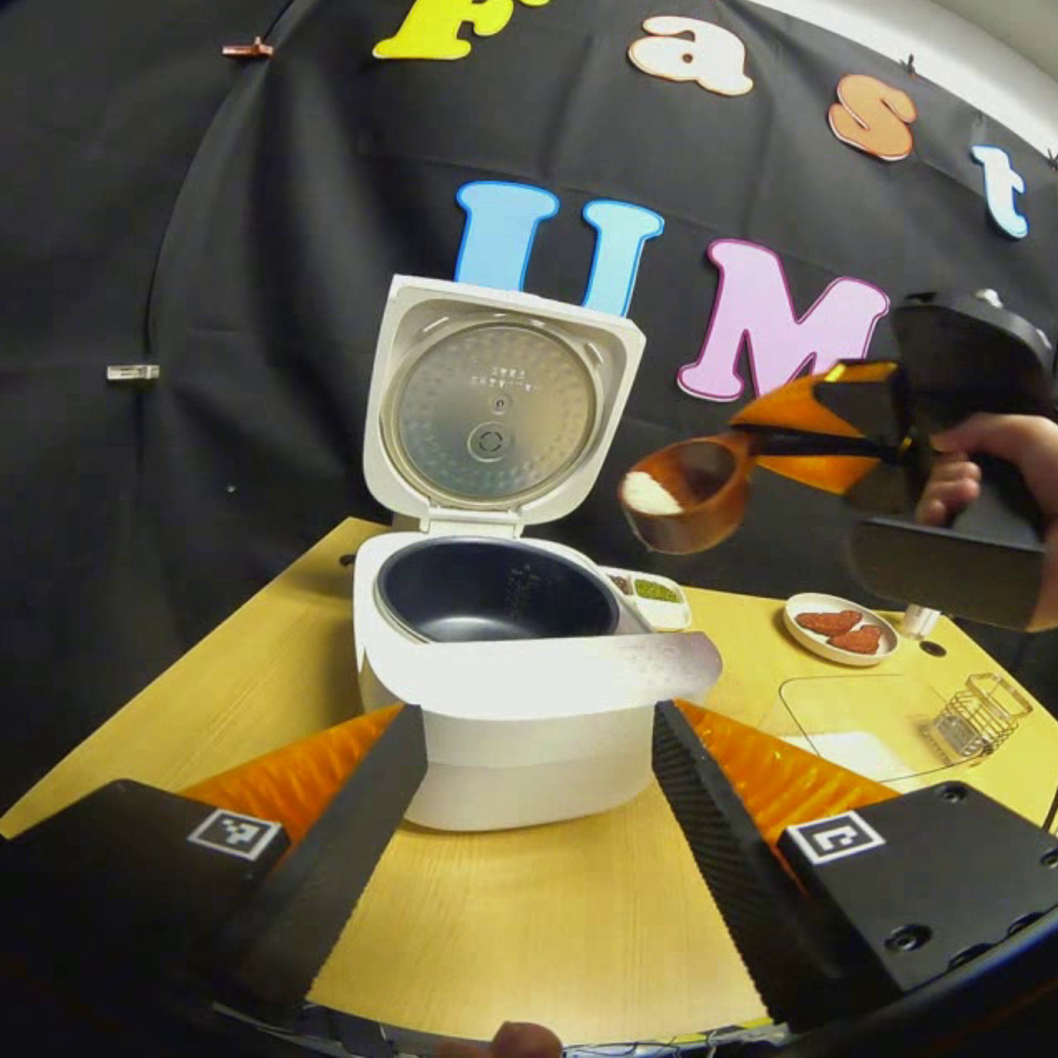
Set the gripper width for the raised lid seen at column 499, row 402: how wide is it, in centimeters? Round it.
23 cm
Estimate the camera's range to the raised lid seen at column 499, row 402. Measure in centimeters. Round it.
47 cm
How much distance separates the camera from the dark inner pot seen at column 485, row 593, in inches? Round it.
21 in
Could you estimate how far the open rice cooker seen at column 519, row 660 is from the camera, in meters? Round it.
0.29 m
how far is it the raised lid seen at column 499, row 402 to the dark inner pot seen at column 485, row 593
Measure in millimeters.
223 mm
